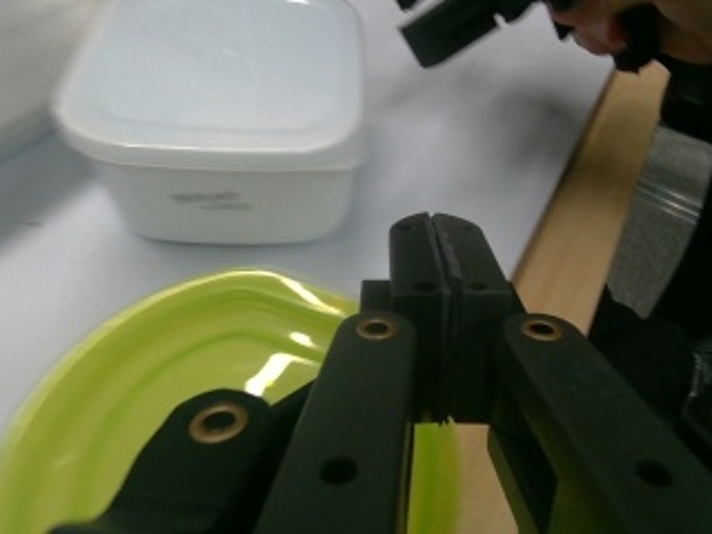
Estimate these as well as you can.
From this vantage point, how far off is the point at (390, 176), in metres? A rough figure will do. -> 0.26
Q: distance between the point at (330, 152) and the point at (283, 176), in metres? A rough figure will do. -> 0.02
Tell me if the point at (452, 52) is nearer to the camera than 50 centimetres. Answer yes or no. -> Yes
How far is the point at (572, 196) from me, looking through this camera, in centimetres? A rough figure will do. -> 28
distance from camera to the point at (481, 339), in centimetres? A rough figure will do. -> 9
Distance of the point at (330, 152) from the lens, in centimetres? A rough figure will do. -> 18
